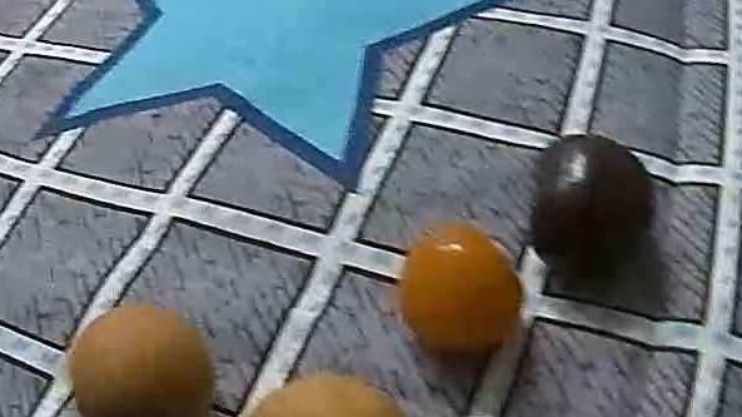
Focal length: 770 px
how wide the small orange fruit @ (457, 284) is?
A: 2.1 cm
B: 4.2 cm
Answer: A: 2.1 cm
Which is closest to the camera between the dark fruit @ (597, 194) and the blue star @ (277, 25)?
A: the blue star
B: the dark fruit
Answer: B: the dark fruit
